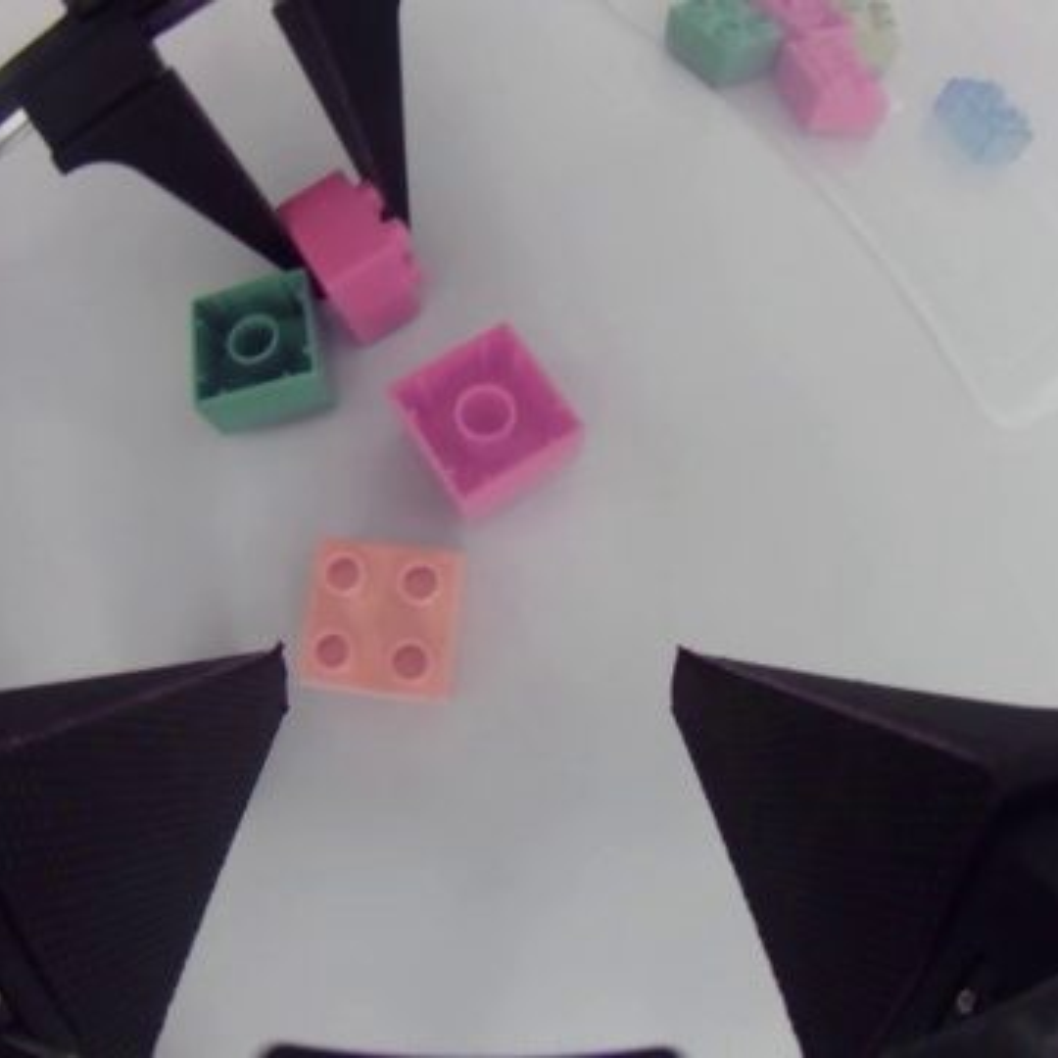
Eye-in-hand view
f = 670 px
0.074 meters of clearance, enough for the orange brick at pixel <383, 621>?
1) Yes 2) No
1) Yes
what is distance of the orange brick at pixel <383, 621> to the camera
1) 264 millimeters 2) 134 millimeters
2) 134 millimeters
